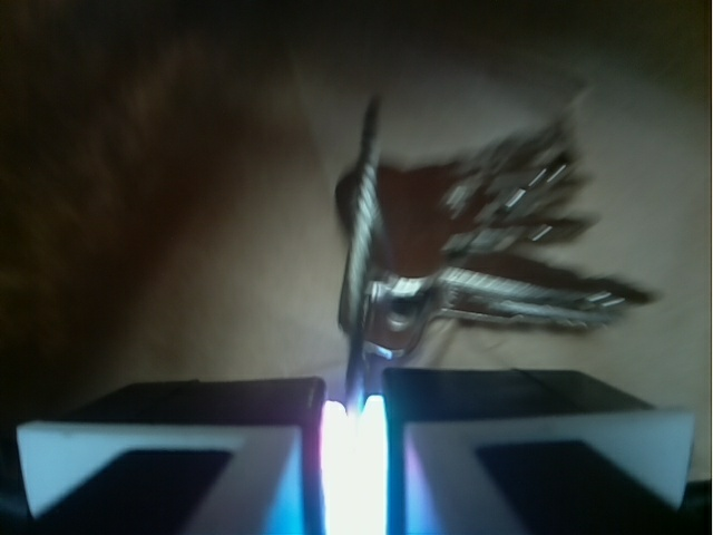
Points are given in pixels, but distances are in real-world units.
The straight-line distance between the spot at pixel (298, 138) and the spot at pixel (309, 330) is 0.05 meters.
The straight-line distance between the spot at pixel (433, 269) and the spot at pixel (101, 59) is 0.09 meters.
The straight-line distance between the spot at pixel (554, 114) and the spot at pixel (275, 127) is 0.07 meters.
